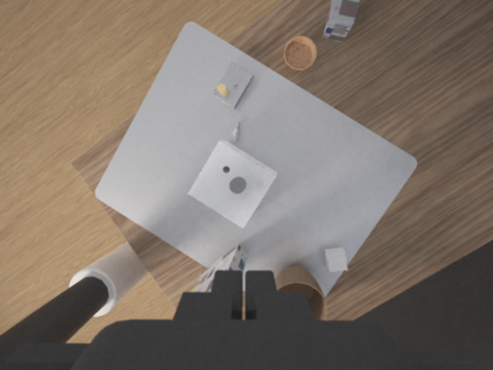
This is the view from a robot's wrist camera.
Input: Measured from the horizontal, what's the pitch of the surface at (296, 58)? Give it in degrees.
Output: 0
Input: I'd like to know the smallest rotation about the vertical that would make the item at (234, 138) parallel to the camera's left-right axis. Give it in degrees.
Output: 76
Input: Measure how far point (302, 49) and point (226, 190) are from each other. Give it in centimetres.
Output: 25.6
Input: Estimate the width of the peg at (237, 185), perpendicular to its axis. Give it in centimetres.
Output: 2.3
